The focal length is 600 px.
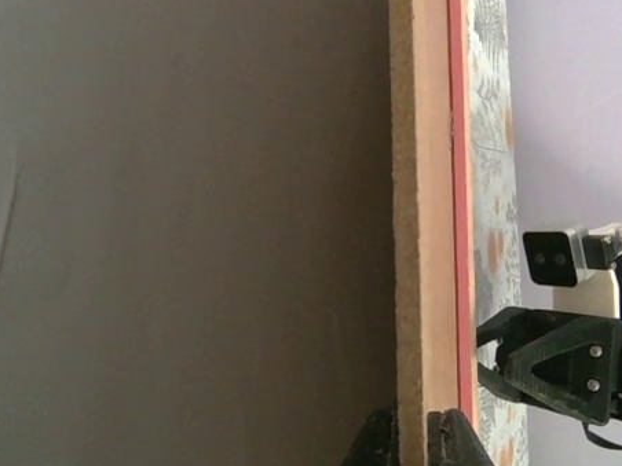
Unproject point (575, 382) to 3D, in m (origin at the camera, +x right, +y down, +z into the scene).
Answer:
(0.160, 0.091, 0.342)

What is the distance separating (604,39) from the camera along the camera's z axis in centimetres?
63.3

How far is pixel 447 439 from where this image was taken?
76 mm

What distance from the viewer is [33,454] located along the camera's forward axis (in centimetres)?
12.0

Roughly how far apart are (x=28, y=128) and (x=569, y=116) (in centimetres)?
65.0

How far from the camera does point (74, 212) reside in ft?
0.429

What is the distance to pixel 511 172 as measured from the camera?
616mm

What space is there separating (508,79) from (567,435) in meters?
0.430

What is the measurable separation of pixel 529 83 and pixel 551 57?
0.039 meters

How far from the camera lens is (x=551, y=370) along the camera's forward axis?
1.154ft

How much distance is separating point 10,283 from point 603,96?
669mm

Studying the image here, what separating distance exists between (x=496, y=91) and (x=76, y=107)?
495 mm

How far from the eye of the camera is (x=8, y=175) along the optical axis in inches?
4.67

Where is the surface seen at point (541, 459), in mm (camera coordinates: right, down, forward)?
(284, 281, 702)

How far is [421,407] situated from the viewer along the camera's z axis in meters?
0.069

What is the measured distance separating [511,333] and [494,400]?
5.35 inches

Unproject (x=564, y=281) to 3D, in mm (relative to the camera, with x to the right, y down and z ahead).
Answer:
(170, 32, 379)

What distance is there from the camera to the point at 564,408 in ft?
1.129
